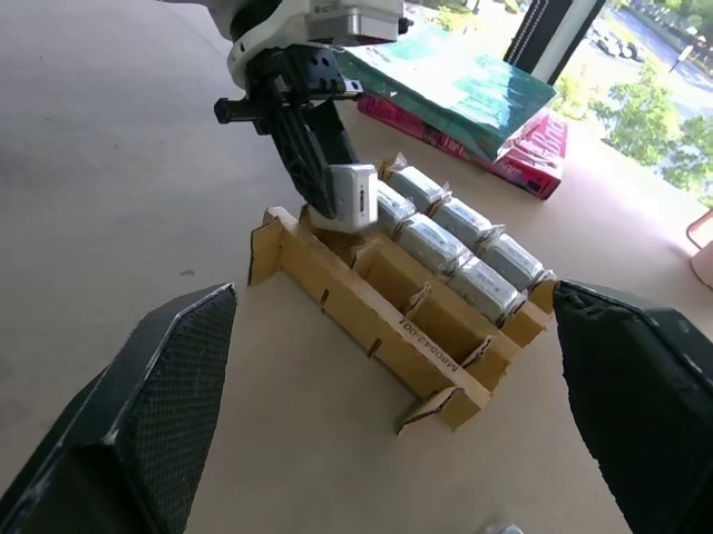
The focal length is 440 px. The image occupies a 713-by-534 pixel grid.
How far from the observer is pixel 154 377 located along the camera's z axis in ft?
0.208

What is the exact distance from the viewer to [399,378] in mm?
285

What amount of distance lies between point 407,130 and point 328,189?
279mm

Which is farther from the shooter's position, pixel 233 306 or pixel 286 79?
pixel 286 79

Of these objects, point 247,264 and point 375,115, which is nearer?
point 247,264

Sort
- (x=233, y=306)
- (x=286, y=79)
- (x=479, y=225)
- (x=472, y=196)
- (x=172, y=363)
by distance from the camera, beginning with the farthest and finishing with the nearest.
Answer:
(x=472, y=196), (x=479, y=225), (x=286, y=79), (x=233, y=306), (x=172, y=363)

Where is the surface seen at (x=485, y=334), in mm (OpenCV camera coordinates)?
(85, 44, 280)

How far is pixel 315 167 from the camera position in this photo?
261 mm

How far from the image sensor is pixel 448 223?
342 millimetres

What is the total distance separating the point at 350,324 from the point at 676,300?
0.361 meters

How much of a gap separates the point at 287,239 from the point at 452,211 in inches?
5.21

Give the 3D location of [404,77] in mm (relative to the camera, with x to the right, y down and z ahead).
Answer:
(59, -205, 477)

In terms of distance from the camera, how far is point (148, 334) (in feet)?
0.232

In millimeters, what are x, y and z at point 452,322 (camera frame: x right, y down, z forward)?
(66, 37, 285)

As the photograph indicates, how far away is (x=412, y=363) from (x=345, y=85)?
183mm

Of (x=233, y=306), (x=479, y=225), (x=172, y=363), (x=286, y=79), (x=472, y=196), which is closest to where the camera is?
(x=172, y=363)

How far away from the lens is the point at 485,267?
302 millimetres

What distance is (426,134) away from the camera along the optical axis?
19.81 inches

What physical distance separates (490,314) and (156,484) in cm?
25.4

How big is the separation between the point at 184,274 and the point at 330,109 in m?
0.144

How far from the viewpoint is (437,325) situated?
11.54 inches

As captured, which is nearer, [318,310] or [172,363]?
[172,363]

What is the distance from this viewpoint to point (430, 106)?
46.5 cm
